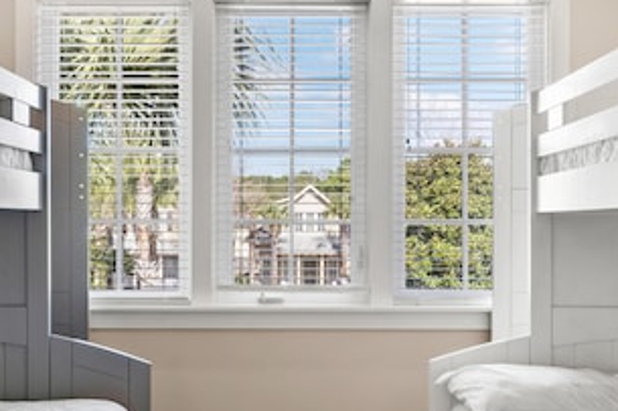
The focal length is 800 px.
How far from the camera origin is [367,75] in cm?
347

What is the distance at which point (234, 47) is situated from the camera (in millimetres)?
3501

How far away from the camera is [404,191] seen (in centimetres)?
346

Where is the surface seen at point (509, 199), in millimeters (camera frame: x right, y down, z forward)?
(784, -21, 3175)

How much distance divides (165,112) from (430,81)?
1147mm

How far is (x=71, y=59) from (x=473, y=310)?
2.02 meters

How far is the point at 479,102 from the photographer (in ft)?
11.5

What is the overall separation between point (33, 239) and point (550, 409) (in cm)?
170

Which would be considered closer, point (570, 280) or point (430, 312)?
point (570, 280)

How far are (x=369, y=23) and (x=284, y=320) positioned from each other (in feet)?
4.29

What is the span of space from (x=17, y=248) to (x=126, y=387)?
1.92ft

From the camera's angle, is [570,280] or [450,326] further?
[450,326]

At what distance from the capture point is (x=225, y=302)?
3430 millimetres

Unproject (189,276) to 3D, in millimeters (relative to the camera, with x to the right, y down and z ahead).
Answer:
(-513, 305, 3411)

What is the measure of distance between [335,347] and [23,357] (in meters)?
1.31

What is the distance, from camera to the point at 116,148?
11.4ft

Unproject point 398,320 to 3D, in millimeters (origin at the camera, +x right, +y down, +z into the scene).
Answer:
(374, 487, 3359)

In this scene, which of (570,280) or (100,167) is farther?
(100,167)

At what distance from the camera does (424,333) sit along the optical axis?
3.37m

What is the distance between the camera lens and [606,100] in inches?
125

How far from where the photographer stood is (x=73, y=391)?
8.50 ft
